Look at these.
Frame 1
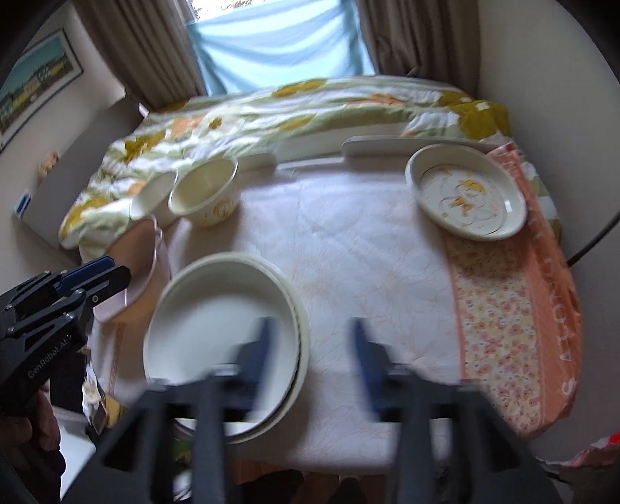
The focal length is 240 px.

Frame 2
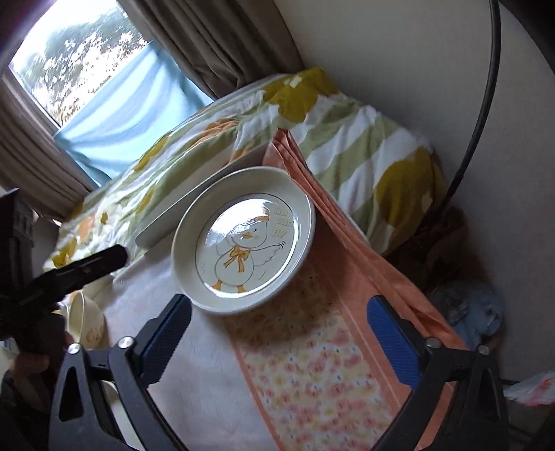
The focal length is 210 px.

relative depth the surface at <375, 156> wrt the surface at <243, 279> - 208 mm
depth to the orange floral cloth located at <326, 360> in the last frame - 160 mm
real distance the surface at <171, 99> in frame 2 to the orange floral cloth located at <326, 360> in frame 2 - 1495 mm
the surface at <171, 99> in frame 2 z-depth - 1023 mm
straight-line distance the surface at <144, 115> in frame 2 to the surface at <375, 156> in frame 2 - 1366 mm
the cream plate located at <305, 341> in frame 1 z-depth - 188 mm
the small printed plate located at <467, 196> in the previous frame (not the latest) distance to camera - 268 mm
